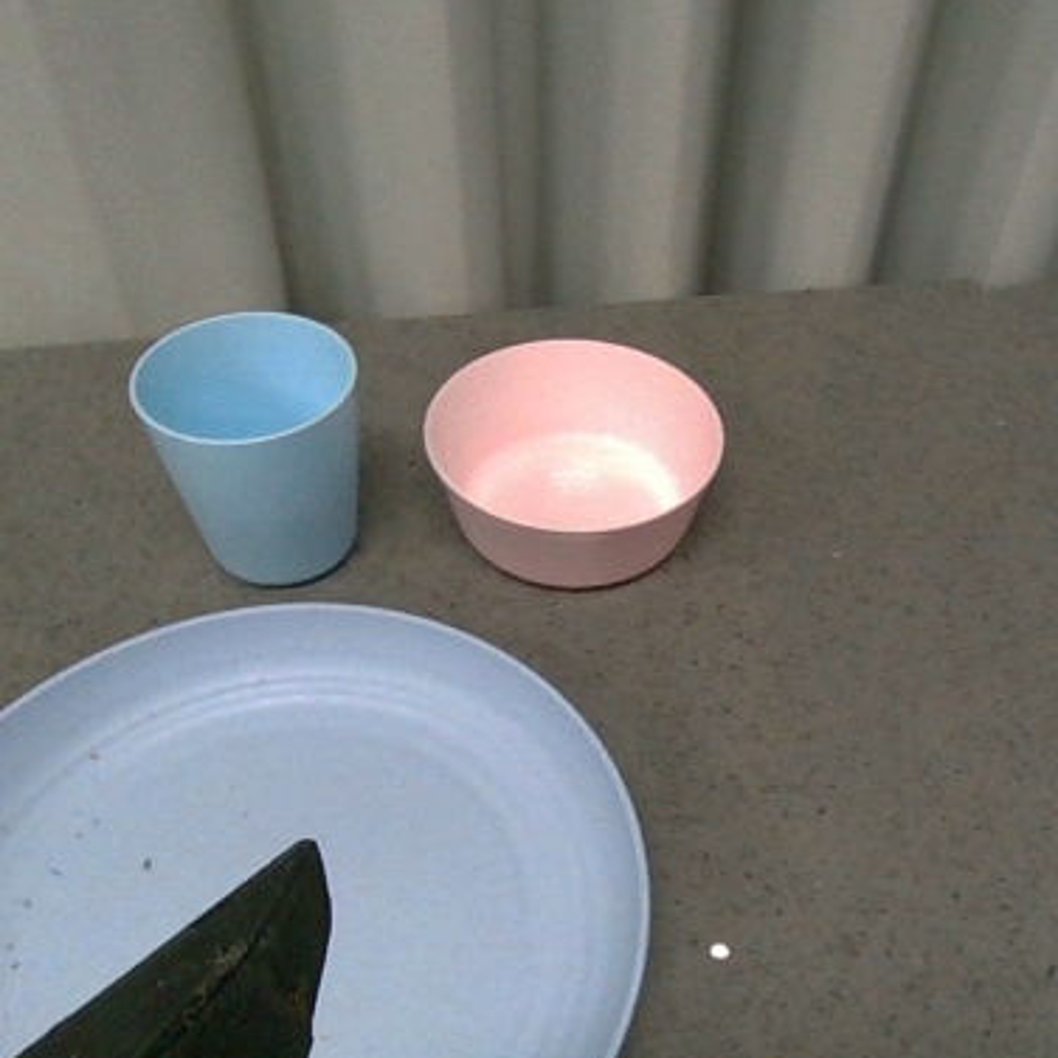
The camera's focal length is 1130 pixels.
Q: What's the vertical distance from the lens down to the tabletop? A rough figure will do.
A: 32 cm
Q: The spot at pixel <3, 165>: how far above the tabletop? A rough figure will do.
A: 9 cm
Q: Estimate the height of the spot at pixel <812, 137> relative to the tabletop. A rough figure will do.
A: 8 cm
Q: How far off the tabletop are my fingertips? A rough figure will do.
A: 23 cm
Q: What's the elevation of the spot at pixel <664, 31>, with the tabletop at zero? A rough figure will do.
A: 14 cm
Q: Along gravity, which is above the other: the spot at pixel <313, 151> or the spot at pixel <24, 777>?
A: the spot at pixel <313, 151>
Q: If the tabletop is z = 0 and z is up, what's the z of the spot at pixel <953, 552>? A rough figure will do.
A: 0 cm
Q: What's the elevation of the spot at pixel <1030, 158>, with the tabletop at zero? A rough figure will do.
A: 8 cm
